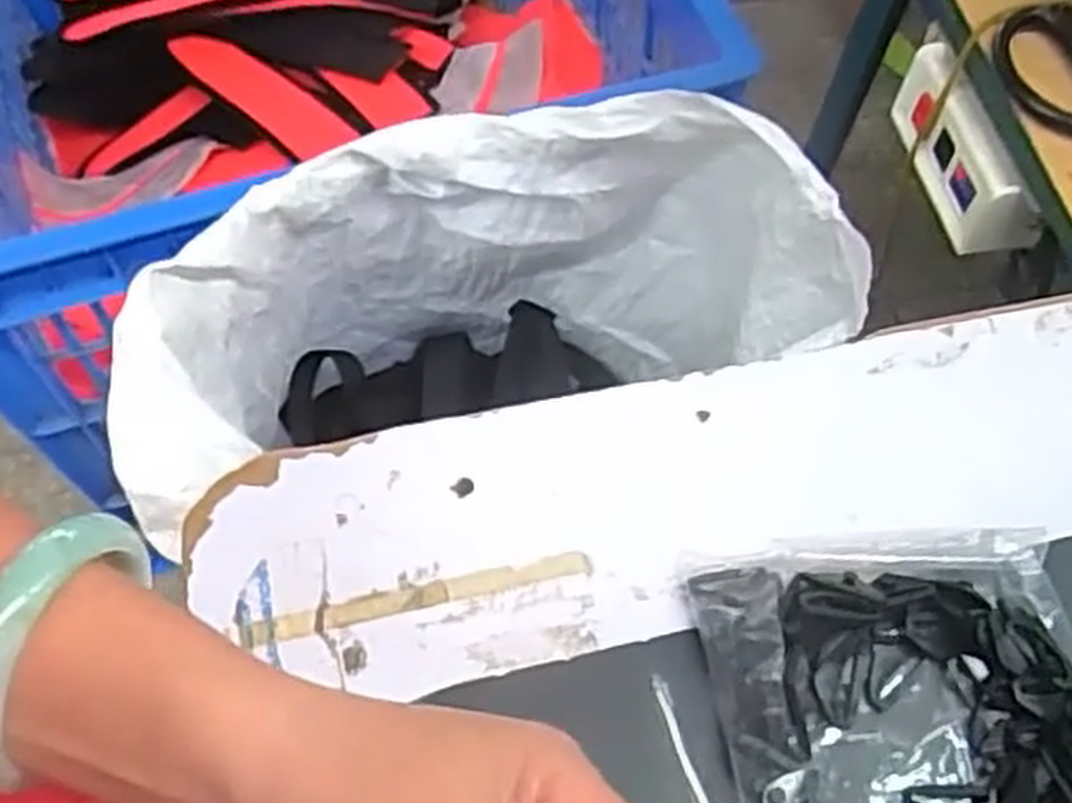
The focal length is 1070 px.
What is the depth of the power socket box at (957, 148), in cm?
57.8
